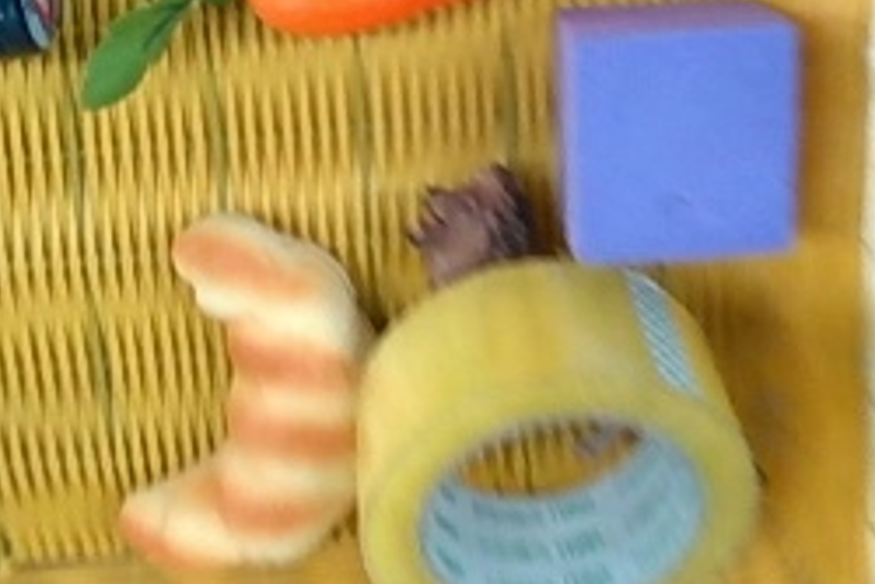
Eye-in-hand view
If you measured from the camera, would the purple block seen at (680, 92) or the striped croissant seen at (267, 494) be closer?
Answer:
The purple block
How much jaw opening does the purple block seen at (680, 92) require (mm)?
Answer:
63mm
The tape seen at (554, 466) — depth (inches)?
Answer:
17.3in
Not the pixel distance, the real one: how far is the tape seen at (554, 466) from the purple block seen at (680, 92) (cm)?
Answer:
14.6cm
